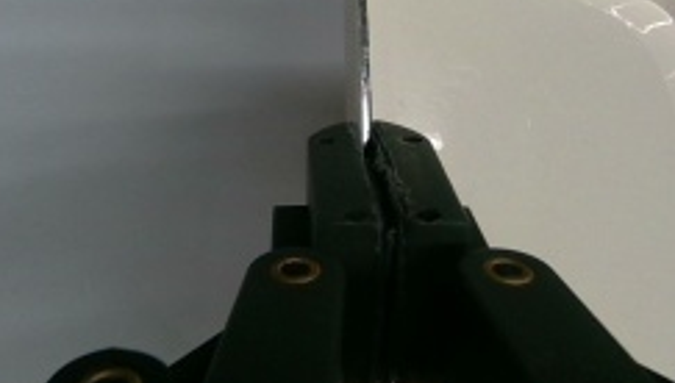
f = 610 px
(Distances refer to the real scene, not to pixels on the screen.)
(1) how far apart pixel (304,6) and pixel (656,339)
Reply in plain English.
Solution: I get 15.6 centimeters.
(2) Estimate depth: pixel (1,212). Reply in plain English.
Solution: About 14.7 centimeters.
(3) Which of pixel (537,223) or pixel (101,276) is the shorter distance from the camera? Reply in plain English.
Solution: Pixel (101,276) is nearer the lens.
